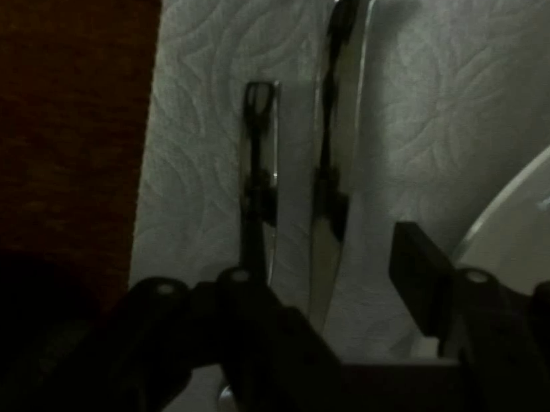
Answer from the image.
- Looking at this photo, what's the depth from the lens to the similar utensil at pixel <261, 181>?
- 6.3 inches
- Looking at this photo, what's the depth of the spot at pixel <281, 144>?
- 6.2 inches
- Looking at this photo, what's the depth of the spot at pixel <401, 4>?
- 5.9 inches
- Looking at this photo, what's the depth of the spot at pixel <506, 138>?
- 7.1 inches
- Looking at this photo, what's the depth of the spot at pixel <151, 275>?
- 6.8 inches
